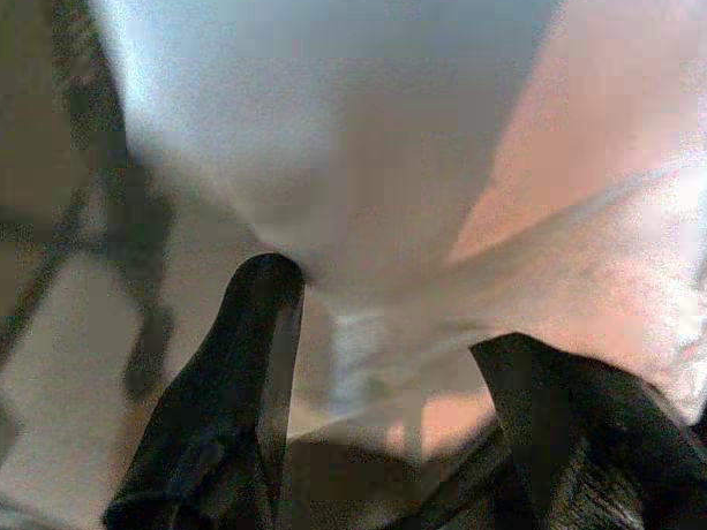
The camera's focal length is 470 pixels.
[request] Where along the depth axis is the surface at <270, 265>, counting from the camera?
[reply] Roughly 8 centimetres from the viewpoint.
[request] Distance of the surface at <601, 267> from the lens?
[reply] Roughly 8 centimetres from the viewpoint.
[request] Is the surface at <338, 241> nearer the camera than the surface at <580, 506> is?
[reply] No.
